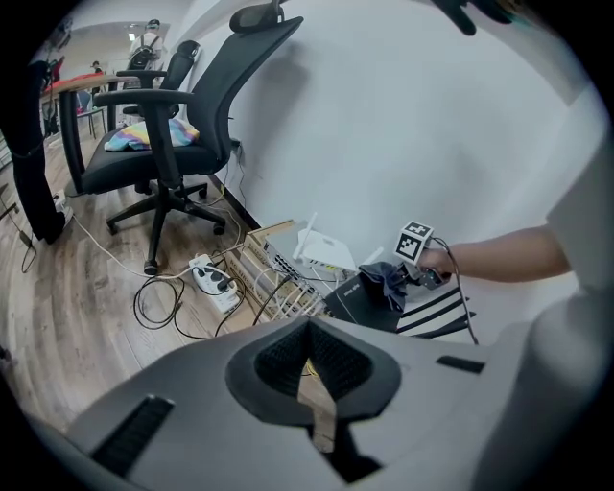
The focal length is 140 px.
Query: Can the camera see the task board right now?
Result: No.
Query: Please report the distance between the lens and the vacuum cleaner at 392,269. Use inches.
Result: I can't see the vacuum cleaner here.
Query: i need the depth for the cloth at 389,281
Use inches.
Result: Approx. 14.6 inches.
